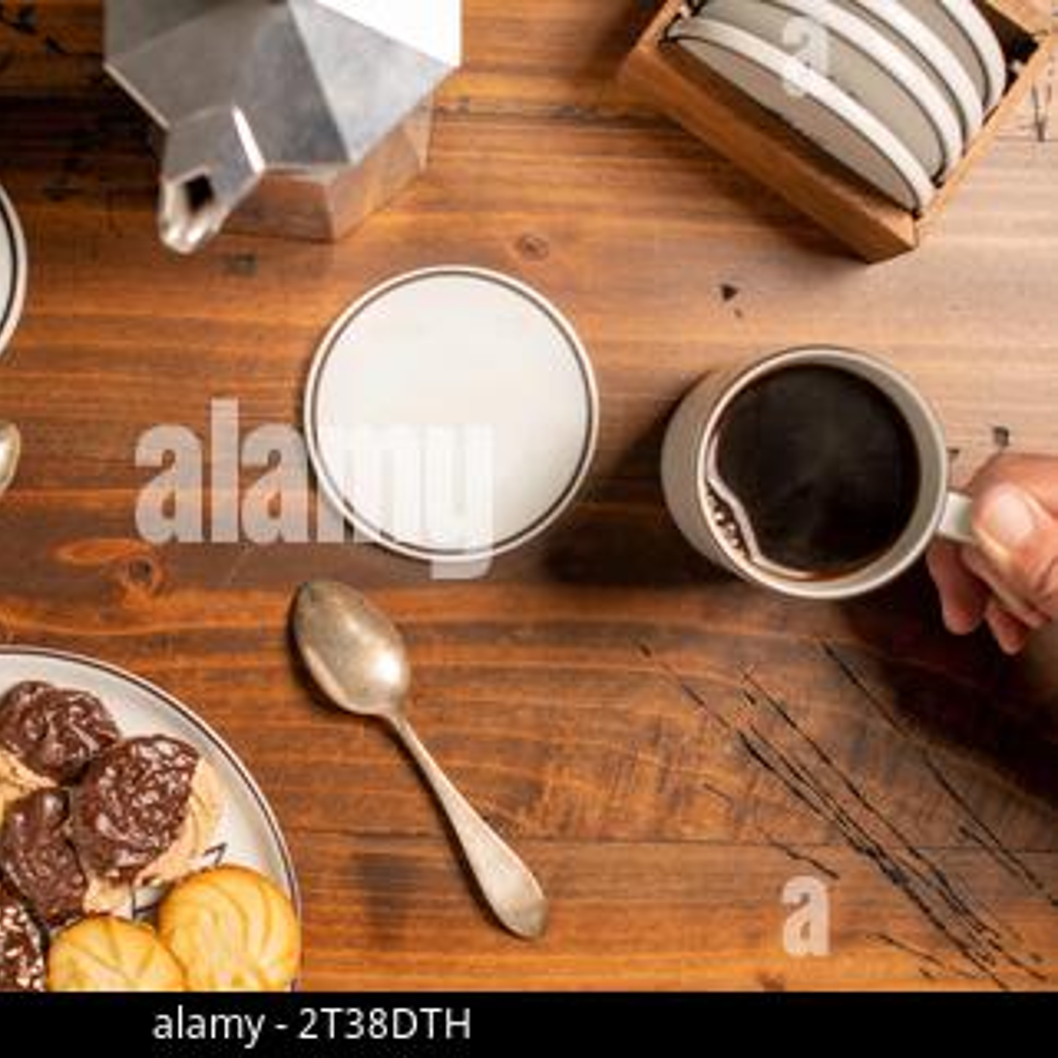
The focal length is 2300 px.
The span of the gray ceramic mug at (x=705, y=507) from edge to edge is 7.8 centimetres.
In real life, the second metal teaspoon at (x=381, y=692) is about 14.0 centimetres long.
